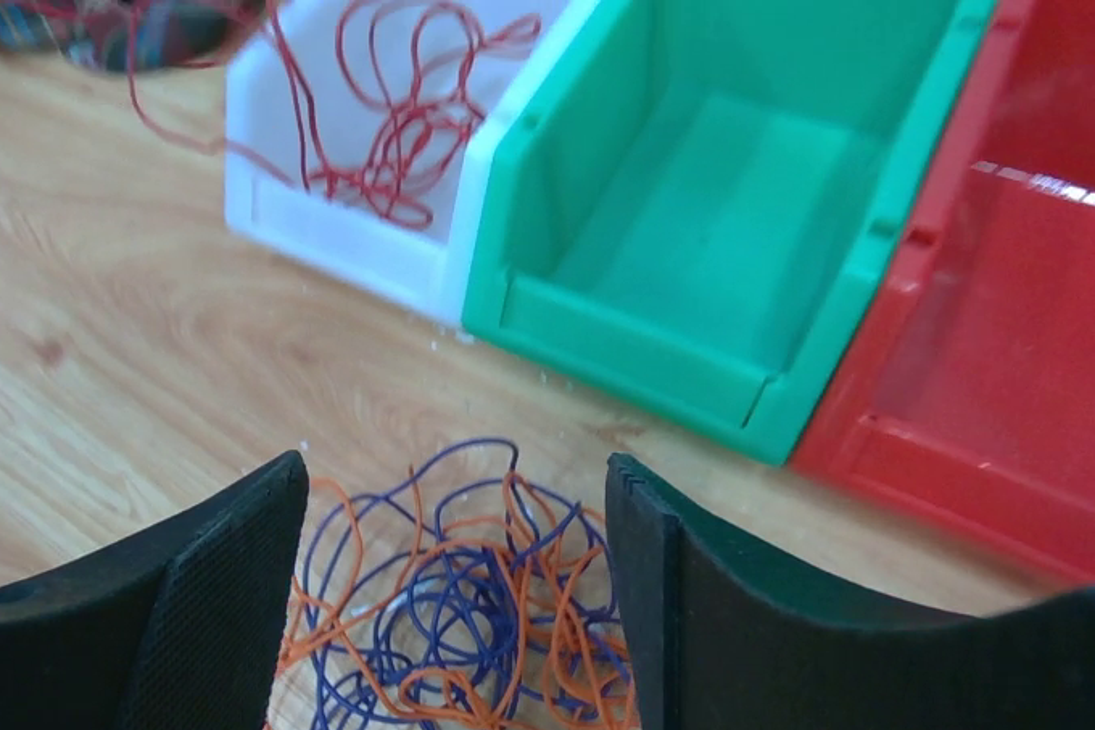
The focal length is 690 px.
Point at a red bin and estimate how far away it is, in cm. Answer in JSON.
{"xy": [991, 423], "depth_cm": 23.8}
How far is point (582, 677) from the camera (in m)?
0.22
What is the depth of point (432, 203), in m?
0.32
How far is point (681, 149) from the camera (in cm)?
30.9
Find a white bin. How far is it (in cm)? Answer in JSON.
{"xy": [408, 265], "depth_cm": 26.0}
